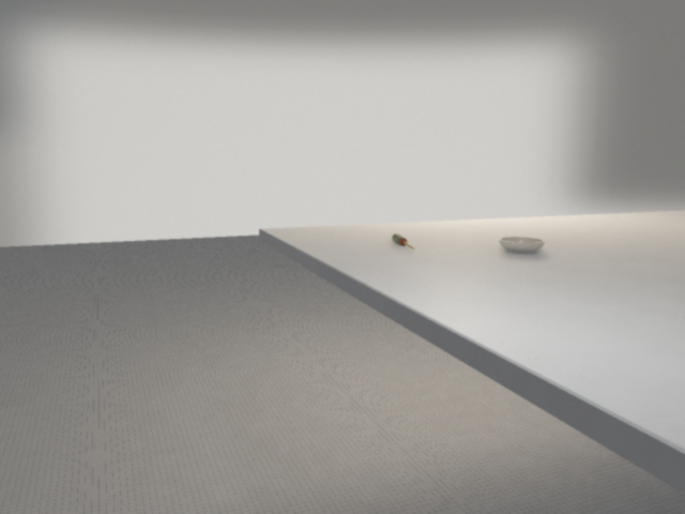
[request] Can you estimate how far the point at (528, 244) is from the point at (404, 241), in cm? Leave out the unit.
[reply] 23.1
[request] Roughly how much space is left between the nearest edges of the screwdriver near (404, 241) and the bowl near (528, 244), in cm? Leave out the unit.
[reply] 16.2
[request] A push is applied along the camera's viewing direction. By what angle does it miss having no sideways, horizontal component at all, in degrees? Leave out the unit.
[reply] 80
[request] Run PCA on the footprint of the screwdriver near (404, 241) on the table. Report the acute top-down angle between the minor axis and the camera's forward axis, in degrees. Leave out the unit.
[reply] 81
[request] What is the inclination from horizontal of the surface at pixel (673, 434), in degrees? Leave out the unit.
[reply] 0
